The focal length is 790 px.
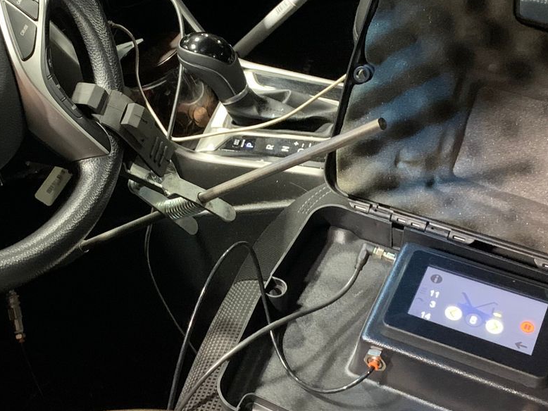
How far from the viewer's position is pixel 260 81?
4.04ft

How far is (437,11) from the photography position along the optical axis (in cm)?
99

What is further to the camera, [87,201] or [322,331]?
[322,331]

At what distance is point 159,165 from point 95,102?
5.7 inches

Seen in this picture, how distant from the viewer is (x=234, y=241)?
1.17 metres

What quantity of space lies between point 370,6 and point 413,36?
0.21 feet

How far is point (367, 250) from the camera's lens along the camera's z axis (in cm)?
102

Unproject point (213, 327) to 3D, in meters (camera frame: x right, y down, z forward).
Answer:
(-0.07, 0.15, 0.95)

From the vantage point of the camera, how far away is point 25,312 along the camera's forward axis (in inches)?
48.3

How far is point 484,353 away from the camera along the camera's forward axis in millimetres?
855

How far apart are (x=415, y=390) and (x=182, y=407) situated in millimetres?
261

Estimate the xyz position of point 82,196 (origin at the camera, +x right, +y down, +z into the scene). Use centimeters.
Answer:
(-19, -1, 77)

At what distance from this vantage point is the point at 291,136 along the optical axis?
1130mm

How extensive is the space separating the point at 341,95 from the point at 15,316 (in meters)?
0.52

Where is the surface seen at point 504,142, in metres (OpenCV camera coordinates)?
(0.27, -0.08, 0.99)

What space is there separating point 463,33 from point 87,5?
446 millimetres

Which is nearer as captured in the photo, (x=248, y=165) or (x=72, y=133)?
(x=72, y=133)

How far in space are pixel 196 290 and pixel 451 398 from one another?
1.60ft

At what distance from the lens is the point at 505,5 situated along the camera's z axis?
0.97 m

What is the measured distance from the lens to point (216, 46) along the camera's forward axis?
1.09 m
